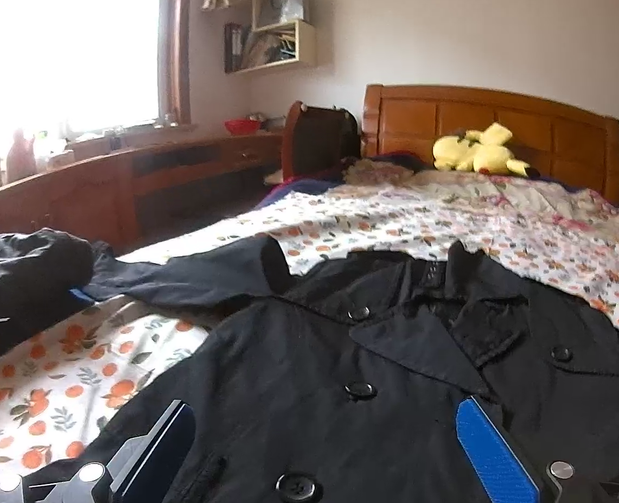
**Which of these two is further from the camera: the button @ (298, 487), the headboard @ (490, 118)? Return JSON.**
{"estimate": "headboard"}

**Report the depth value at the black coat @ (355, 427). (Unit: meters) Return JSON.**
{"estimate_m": 0.209}

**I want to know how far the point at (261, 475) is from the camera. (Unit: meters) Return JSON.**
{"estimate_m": 0.172}

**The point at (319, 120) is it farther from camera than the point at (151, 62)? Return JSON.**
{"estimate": false}

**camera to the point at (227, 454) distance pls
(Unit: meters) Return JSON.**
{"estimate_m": 0.187}

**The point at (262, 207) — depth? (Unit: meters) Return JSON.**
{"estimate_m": 1.102}

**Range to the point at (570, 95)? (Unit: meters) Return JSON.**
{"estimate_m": 1.264}

